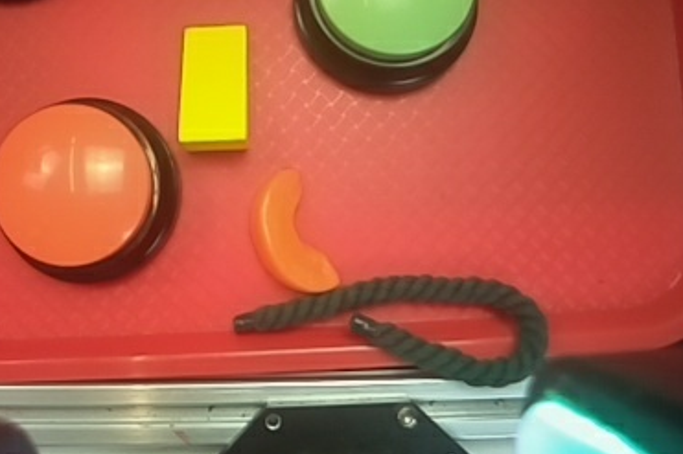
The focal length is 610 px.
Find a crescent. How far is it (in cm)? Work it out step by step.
Location: (291, 238)
Edges: (267, 184), (308, 292)
Span in pixels = √((308 - 267)² + (292 - 184)²) = 116 px
True span ≈ 5.5 cm
Depth = focal length × true span / span in pixels = 610 × 5.5 / 116 = 28.9 cm
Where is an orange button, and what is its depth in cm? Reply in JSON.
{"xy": [80, 184], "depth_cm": 27.0}
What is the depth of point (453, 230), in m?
0.30
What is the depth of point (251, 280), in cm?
30.0
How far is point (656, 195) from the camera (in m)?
0.30
